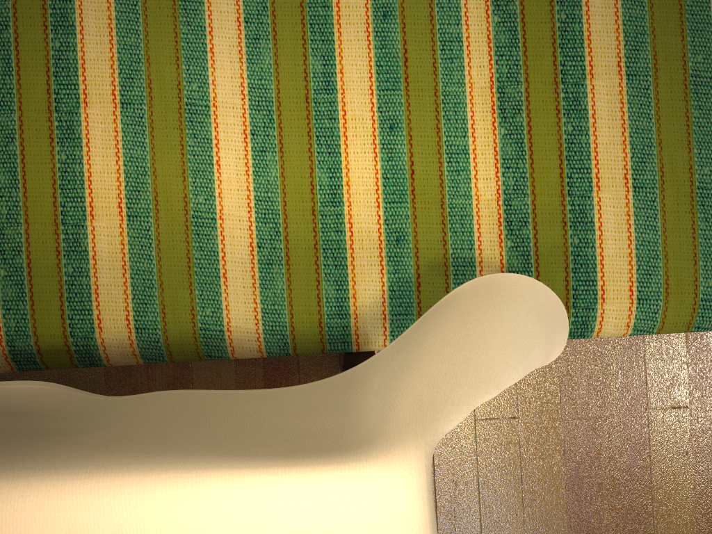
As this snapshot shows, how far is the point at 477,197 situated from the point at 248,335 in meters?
0.40

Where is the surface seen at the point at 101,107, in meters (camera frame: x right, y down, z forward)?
(-0.38, -0.24, 0.92)

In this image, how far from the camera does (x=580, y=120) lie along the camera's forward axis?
93 centimetres

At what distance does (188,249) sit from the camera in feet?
3.03

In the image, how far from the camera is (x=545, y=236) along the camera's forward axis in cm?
93

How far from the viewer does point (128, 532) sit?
0.51 m

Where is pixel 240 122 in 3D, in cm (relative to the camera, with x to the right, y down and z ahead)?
(-17, -22, 92)

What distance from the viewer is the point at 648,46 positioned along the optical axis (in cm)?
93

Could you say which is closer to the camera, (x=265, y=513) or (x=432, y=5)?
(x=265, y=513)

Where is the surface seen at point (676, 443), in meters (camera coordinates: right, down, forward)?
(0.66, 0.36, 1.27)

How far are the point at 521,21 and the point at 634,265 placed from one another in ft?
1.33

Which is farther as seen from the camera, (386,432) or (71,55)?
(71,55)

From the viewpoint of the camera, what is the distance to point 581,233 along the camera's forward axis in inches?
36.5

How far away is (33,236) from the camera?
0.92m

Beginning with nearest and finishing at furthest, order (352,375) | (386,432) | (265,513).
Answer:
(265,513)
(386,432)
(352,375)

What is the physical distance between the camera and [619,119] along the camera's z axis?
0.93 meters

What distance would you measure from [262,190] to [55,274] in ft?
1.10

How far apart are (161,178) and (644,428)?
3.48 ft

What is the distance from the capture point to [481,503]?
4.17 feet

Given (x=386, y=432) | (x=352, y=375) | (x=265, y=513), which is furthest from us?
(x=352, y=375)

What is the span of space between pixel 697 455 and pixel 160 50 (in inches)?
50.2

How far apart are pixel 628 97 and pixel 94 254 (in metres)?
0.83
